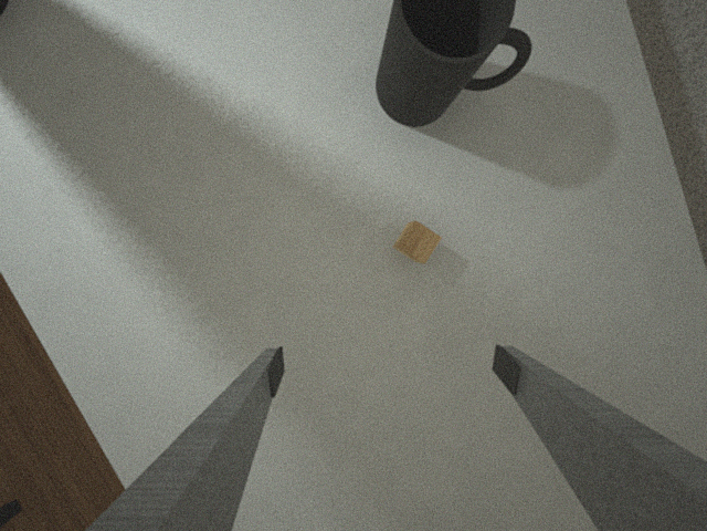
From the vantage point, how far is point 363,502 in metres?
0.306

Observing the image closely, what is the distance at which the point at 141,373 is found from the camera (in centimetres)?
28.1

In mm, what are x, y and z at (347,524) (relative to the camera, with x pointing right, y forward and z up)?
(-7, 307, -302)

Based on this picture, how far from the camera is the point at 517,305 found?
29.8cm

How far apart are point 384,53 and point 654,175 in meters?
0.328

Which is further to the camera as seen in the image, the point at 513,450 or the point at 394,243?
the point at 513,450

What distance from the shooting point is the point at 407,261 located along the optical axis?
0.941ft

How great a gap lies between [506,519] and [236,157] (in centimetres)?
51.7

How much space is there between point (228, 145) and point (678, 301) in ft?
1.754

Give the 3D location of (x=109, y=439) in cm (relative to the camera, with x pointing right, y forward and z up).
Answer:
(-26.3, 28.4, -18.8)

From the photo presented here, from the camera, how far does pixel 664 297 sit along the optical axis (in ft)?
1.006

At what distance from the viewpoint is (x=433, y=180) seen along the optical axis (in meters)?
0.281

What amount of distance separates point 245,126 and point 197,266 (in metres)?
0.151

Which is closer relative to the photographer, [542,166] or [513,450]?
[542,166]

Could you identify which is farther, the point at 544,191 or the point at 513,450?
the point at 513,450

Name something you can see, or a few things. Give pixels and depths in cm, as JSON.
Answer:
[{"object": "mug", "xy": [447, 32], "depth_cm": 24.2}, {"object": "block", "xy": [417, 242], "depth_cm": 25.5}]

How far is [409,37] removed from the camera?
6.91 inches

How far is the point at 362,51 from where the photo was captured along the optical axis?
0.877 ft
